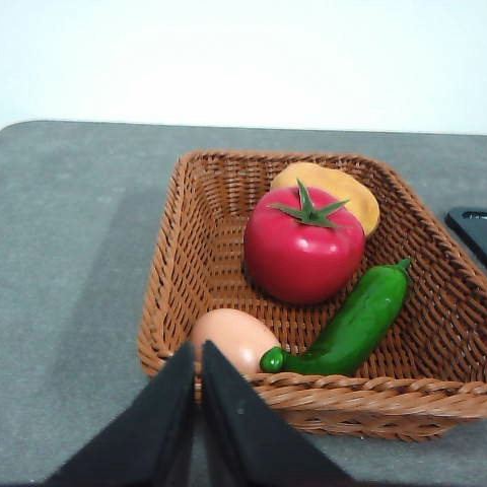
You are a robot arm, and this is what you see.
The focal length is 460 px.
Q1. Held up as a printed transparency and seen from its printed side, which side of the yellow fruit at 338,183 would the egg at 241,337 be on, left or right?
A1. left

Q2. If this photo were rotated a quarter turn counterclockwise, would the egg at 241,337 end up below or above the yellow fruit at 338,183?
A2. below

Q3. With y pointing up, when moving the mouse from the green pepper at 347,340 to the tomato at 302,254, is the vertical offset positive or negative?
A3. positive

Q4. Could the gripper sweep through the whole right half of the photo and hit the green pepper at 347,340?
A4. yes

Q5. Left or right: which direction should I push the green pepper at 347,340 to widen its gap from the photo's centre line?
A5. right

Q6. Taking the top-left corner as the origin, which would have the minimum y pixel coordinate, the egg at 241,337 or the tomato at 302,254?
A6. the tomato

